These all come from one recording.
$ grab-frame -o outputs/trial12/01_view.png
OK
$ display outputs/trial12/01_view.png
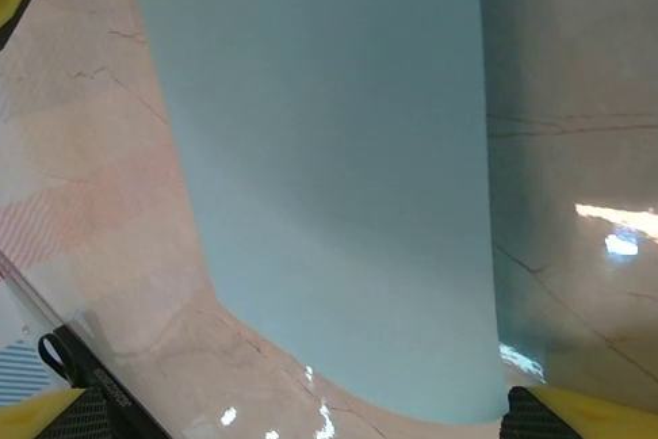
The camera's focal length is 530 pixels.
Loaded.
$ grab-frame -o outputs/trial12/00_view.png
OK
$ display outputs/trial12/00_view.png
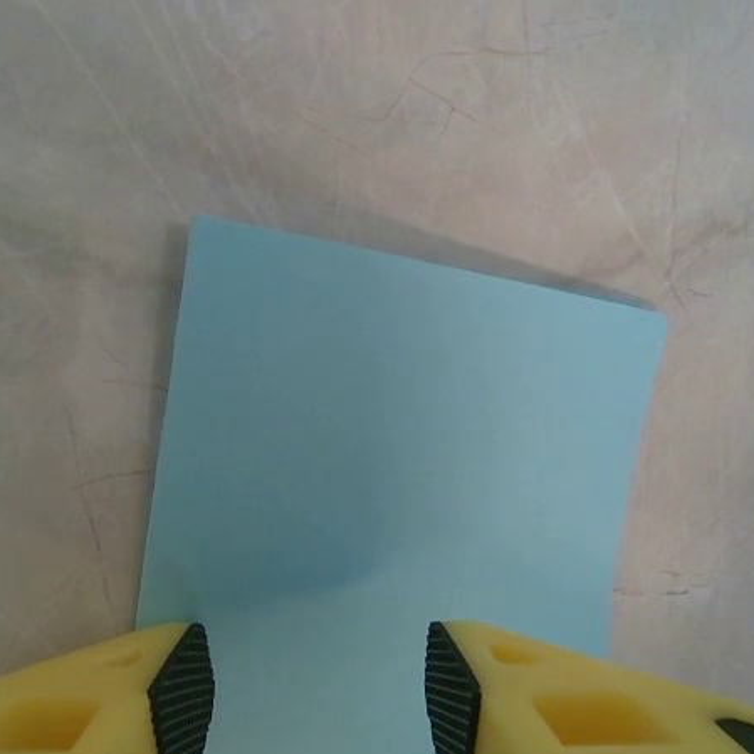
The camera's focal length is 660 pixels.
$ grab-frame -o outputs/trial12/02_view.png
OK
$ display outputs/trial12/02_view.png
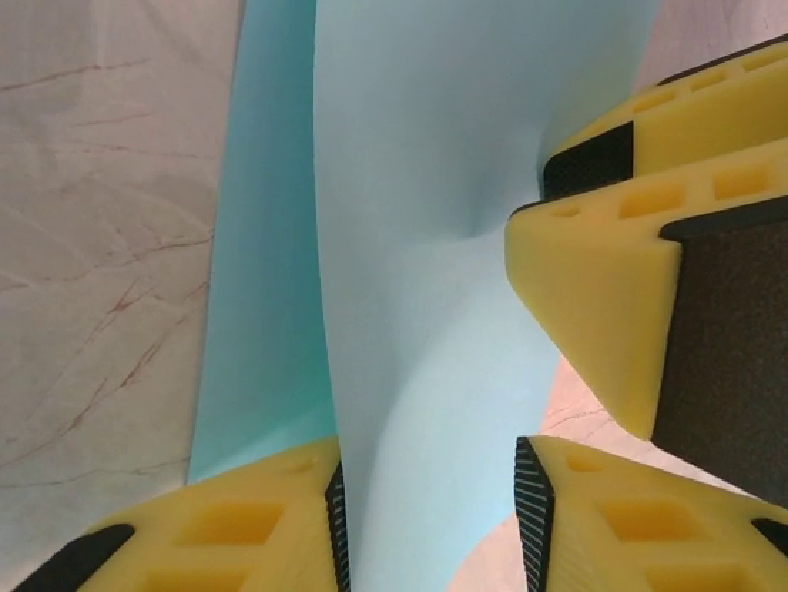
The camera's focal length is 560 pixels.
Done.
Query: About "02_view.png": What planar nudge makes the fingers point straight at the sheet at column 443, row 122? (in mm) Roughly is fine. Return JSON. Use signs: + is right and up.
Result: {"right_mm": 1, "up_mm": 49}
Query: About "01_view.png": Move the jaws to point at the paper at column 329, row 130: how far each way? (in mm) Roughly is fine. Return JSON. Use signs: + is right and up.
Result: {"right_mm": 5, "up_mm": 41}
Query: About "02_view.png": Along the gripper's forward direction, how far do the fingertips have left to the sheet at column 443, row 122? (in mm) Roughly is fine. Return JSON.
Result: {"result_mm": 32}
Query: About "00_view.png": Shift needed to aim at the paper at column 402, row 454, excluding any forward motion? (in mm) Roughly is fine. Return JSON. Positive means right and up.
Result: {"right_mm": 14, "up_mm": 19}
